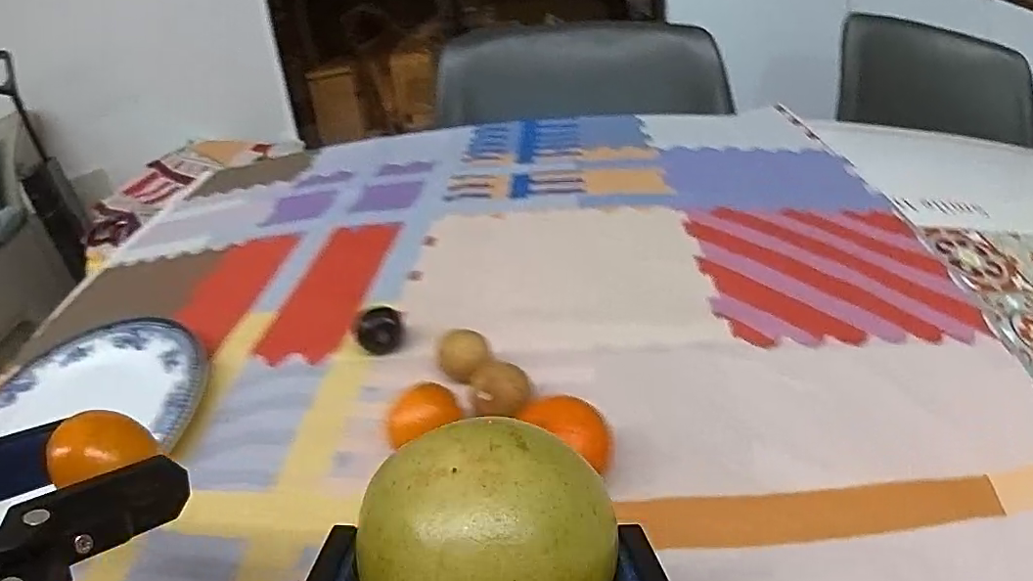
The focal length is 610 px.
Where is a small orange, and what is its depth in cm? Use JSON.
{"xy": [571, 421], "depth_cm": 22.6}
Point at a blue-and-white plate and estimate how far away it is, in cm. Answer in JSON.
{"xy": [142, 368], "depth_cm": 34.6}
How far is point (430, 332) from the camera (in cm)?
34.1
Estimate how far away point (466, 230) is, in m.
0.44
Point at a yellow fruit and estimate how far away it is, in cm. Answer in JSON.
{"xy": [484, 526], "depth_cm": 8.8}
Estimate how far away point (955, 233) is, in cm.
37.3
